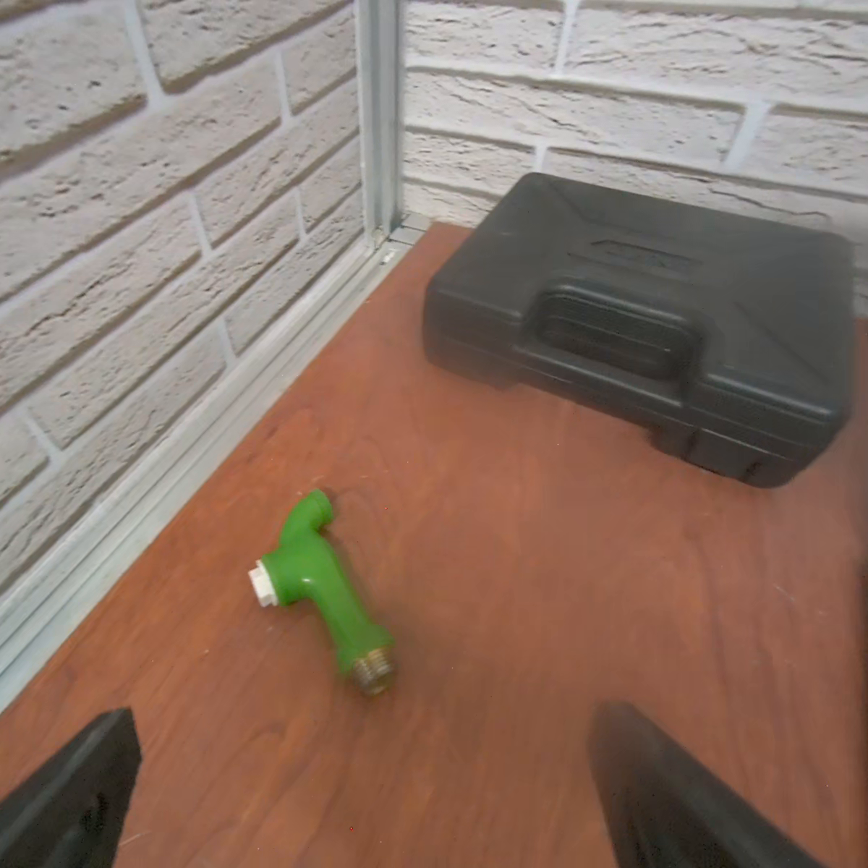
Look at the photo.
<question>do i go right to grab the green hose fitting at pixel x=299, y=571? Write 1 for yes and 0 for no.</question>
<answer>0</answer>
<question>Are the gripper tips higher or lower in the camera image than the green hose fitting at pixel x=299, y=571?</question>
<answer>lower</answer>
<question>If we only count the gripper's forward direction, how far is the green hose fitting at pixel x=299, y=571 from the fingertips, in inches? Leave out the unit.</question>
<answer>5.4</answer>
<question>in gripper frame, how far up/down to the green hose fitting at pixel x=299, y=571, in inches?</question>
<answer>down: 3.2</answer>
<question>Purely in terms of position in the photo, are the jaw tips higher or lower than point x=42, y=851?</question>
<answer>higher</answer>
